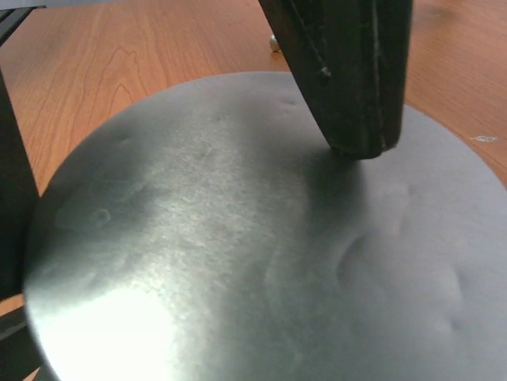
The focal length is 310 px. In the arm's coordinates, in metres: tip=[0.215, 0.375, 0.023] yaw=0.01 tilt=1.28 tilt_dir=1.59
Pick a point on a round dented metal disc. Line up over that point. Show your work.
Round dented metal disc: pixel (207, 246)
Going straight down, the gripper lands at: (257, 300)
Gap right in the image ≈ -0.007 m
Gap up in the image ≈ -0.010 m (measured parallel to the ground, though from here the point appears above the landing spot)
Image right, in the arm's axes = (cos(yaw), sin(yaw)) = (cos(0.01), sin(0.01)) = (1.000, 0.010)
Image up, in the arm's axes = (-sin(yaw), cos(yaw)) = (-0.010, 1.000)
Move = gap right · image right + gap up · image up = -0.007 · (1.000, 0.010) + (-0.010) · (-0.010, 1.000) = (-0.007, -0.010) m
New position = tip + move = (0.215, 0.375) + (-0.007, -0.010) = (0.208, 0.365) m
Distance to move = √((-0.007)² + (-0.010)²) = 0.012 m
Lined up to begin with (within 0.02 m)? 0.012 < 0.02, so yes
